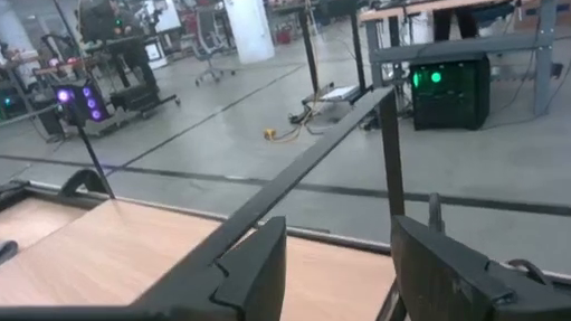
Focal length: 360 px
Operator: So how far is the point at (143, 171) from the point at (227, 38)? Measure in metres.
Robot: ~3.10m.
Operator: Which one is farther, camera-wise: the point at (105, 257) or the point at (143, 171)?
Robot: The point at (143, 171).
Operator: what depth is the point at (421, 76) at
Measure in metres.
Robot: ~2.50m.
